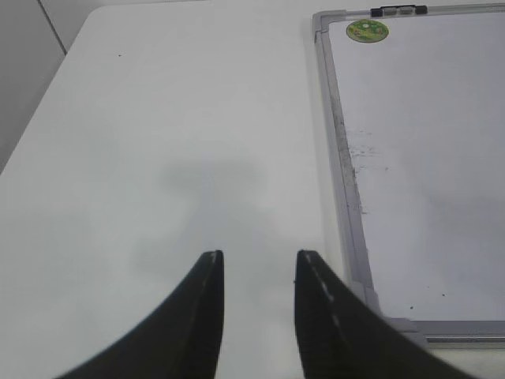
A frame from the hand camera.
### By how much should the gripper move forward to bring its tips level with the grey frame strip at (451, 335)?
12.7 cm

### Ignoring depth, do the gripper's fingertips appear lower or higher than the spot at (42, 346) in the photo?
Higher

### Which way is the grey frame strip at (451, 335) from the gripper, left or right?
Right

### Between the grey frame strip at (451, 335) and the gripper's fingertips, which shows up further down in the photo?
The grey frame strip at (451, 335)

